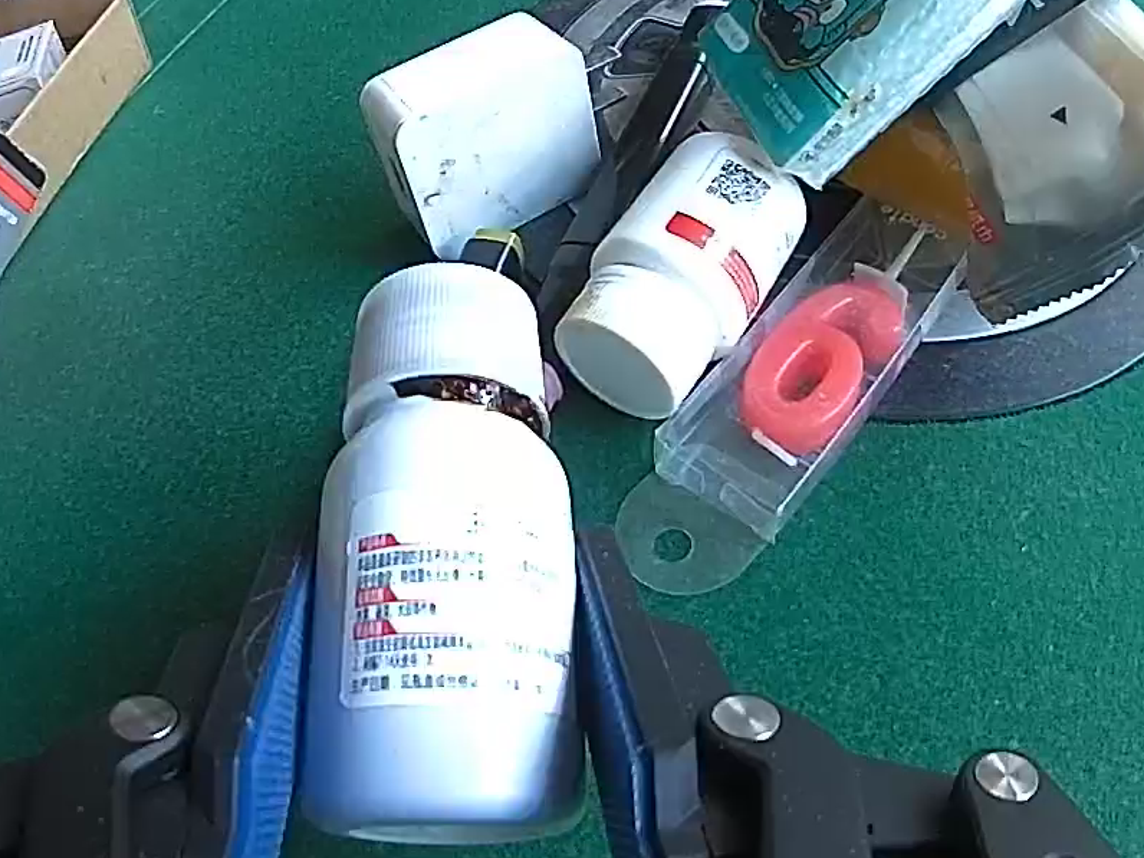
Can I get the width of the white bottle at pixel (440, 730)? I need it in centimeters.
3.1cm.

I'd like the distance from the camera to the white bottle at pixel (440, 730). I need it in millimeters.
85mm.

